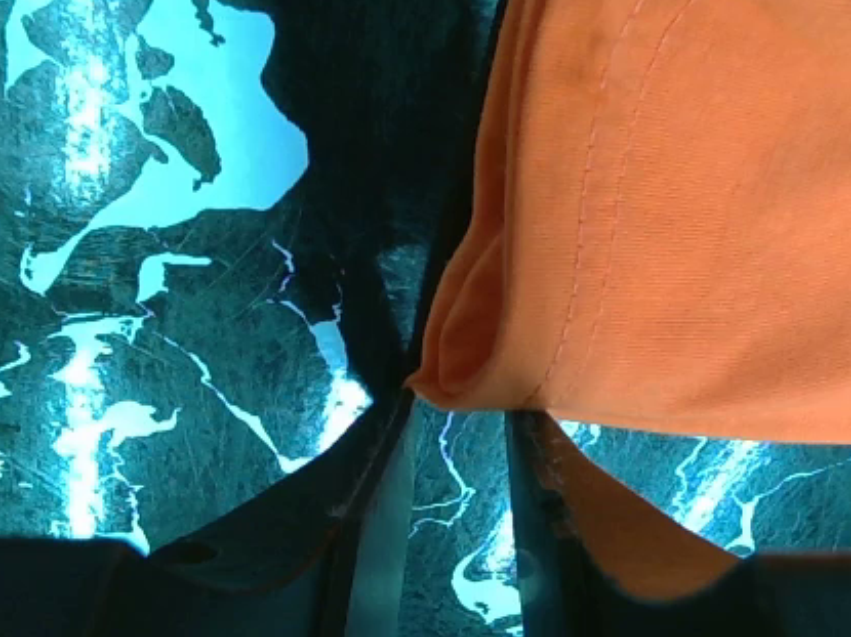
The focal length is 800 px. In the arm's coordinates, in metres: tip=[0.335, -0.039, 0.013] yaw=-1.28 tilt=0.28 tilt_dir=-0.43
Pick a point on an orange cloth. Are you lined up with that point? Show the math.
Orange cloth: at (798, 199)
Spot straight below the gripper: (456, 412)
Error right in the image ≈ 0.057 m
Error up in the image ≈ 0.040 m
Image right, in the arm's axes = (cos(yaw), sin(yaw)) = (cos(-1.28), sin(-1.28)) = (0.287, -0.958)
Image up, in the arm's axes = (-sin(yaw), cos(yaw)) = (0.958, 0.287)
Move = error right * image right + error up * image up = 0.057 * (0.287, -0.958) + 0.040 * (0.958, 0.287) = (0.055, -0.043) m
New position = tip + move = (0.335, -0.039) + (0.055, -0.043) = (0.390, -0.082) m
Length of the move = sqrt(0.055^2 + (-0.043)^2) = 0.070 m
Lined up (within 0.02 m)? 0.070 >= 0.02, so no
